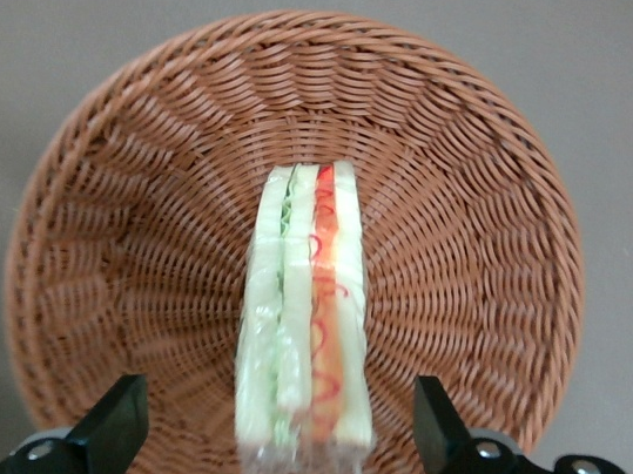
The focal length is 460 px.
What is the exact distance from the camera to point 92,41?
0.848 ft

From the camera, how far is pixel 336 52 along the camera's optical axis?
0.22 m

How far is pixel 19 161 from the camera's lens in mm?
265

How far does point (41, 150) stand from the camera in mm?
265

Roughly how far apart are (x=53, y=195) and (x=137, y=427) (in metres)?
0.13

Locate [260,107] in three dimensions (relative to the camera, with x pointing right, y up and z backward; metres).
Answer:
(-0.032, 0.073, -0.255)

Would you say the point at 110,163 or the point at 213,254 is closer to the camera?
the point at 110,163

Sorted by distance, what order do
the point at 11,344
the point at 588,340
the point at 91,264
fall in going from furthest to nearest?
the point at 588,340 → the point at 91,264 → the point at 11,344

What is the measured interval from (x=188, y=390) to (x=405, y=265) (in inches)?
5.92

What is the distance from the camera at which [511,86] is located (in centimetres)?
27.5

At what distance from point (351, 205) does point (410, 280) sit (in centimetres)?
7.7

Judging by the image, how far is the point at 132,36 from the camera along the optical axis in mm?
259

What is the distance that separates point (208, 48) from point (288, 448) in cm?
17.4

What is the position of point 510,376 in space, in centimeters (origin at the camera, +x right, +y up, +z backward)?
(11.1, -8.0, -25.9)

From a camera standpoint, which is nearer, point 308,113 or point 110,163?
point 110,163

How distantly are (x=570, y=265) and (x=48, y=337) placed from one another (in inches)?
10.69

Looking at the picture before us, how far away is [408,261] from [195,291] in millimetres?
127

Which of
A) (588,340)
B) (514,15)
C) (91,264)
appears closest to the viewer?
(91,264)

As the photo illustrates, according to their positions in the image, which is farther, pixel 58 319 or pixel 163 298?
pixel 163 298

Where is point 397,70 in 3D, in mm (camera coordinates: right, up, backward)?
(40, 83, -226)

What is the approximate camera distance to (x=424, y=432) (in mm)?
132

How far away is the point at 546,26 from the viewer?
272 mm

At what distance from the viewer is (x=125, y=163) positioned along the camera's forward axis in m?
0.24
